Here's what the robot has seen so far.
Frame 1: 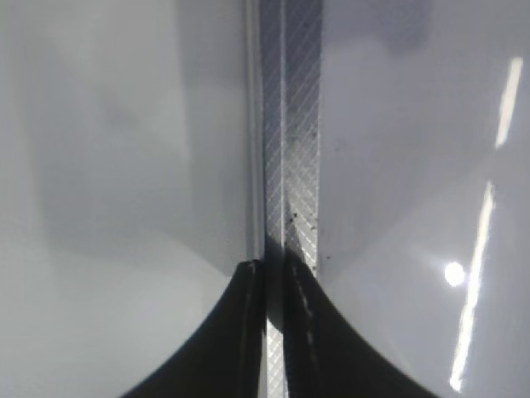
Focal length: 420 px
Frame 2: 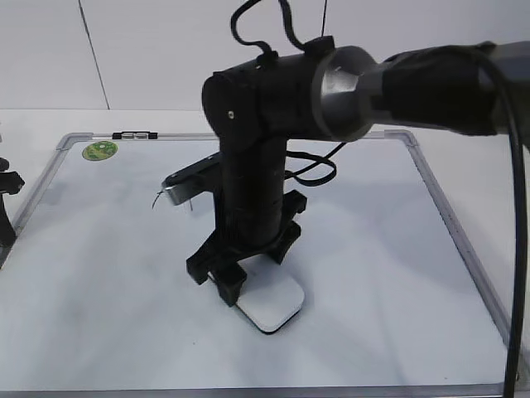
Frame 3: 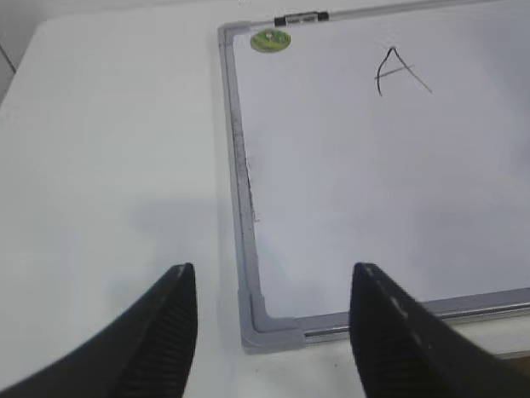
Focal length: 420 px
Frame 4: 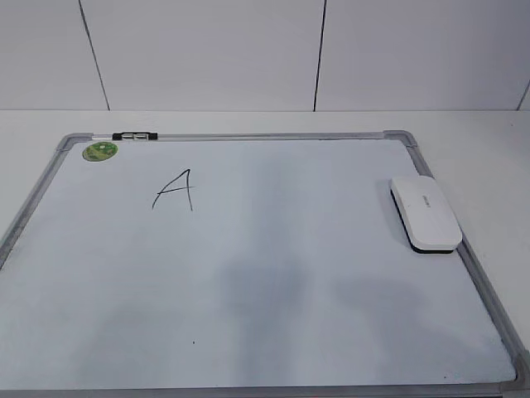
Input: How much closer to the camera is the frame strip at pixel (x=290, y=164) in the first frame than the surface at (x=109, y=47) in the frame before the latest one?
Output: 492 mm
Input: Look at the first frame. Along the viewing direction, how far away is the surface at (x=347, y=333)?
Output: roughly 83 mm
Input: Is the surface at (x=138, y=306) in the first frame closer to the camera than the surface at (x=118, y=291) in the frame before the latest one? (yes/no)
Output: yes
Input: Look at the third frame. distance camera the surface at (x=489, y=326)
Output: roughly 315 mm
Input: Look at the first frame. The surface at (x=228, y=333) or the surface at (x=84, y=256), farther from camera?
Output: the surface at (x=84, y=256)
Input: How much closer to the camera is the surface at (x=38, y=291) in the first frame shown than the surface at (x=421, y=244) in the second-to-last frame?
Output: 231 mm
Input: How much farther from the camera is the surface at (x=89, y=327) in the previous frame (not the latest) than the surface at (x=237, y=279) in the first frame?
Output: 231 mm
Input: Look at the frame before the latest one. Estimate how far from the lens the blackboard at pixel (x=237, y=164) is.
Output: roughly 431 mm
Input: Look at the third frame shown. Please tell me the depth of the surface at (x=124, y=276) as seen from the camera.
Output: roughly 366 mm
